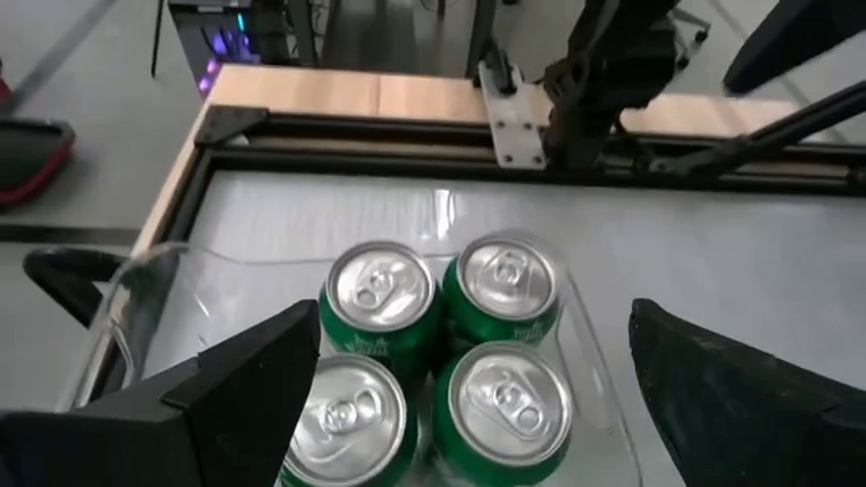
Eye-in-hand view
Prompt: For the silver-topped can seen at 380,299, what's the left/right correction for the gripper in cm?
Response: 3.7 to the left

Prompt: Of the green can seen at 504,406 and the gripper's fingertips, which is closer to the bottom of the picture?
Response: the green can seen at 504,406

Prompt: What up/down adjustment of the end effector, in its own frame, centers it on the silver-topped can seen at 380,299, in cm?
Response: 4.1 down

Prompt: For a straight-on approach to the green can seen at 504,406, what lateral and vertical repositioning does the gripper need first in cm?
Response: 1.9 to the right; 7.4 down

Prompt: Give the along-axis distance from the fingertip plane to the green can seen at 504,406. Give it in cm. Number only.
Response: 5.8

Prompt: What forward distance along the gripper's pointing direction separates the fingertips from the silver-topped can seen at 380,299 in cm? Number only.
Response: 9.5

